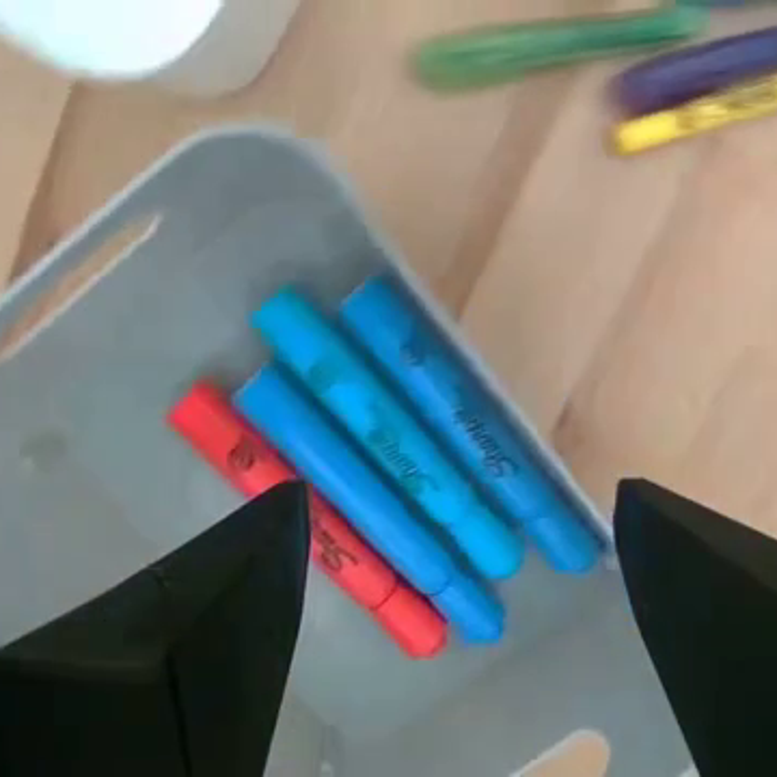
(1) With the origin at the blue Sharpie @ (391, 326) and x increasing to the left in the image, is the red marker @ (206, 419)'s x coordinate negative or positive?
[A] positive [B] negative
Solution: A
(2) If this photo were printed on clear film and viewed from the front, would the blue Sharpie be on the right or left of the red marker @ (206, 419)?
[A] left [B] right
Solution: B
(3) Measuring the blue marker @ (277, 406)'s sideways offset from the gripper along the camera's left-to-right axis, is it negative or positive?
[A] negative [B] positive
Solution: A
